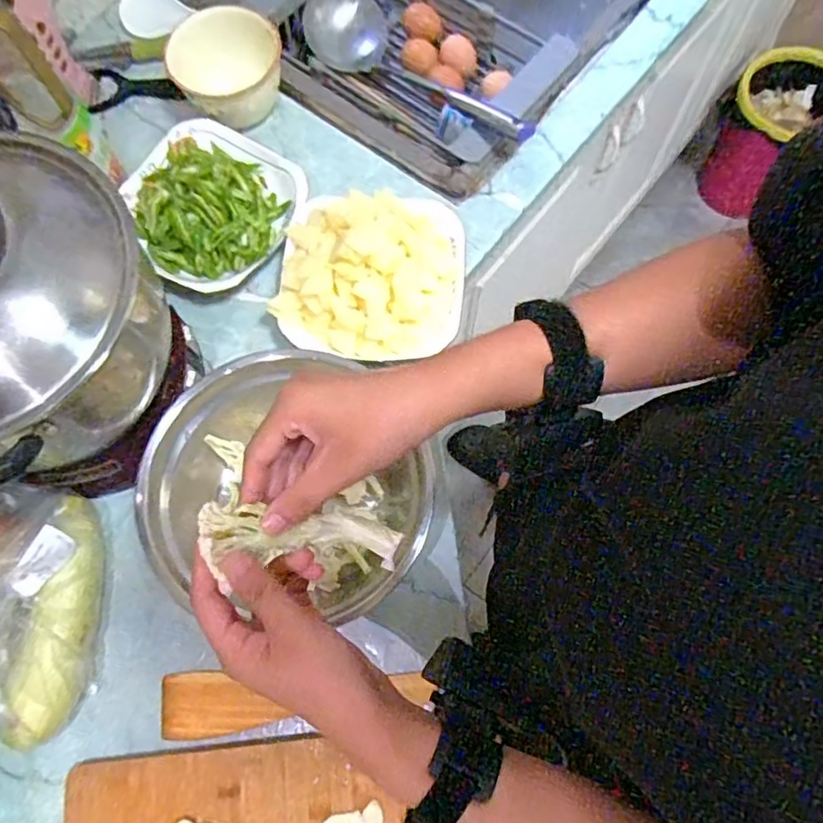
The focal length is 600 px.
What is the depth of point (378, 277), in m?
0.57
